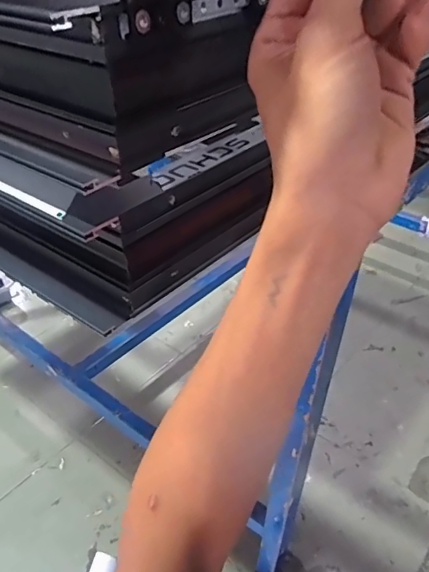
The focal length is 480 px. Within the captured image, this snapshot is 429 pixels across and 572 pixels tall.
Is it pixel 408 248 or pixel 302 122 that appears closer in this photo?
pixel 302 122

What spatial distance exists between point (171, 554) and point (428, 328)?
1441 millimetres

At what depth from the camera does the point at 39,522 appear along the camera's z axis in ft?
3.25

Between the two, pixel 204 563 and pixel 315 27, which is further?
pixel 204 563

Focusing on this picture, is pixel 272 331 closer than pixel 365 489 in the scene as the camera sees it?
Yes

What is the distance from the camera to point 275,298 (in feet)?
0.75

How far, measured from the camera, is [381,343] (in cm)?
146.3

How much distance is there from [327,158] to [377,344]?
1.35 meters

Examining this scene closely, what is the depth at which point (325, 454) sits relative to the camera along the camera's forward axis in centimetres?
112.3

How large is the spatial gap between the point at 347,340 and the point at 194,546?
4.237ft

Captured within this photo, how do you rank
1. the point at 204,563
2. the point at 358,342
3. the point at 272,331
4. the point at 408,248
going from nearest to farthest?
the point at 272,331 < the point at 204,563 < the point at 358,342 < the point at 408,248

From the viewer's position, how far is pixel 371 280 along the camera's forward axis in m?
1.69

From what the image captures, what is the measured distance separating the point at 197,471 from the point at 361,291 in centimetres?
148.9

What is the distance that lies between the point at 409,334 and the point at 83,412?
1.00 meters

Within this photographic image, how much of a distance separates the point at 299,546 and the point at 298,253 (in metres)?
0.90

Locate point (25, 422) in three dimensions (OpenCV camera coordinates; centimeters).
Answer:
(-49.3, 35.7, 121.1)

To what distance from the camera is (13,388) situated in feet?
4.25

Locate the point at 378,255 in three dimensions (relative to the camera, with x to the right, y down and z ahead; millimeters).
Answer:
(616, -106, 1865)

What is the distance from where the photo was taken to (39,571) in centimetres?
89.9

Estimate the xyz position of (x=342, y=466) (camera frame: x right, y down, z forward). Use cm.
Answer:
(29.9, 42.4, 109.4)

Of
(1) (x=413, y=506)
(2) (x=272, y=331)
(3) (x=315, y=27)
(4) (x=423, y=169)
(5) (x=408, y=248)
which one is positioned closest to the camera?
(3) (x=315, y=27)

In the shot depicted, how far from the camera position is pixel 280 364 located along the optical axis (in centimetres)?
23.4

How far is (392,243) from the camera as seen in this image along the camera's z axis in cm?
189.6
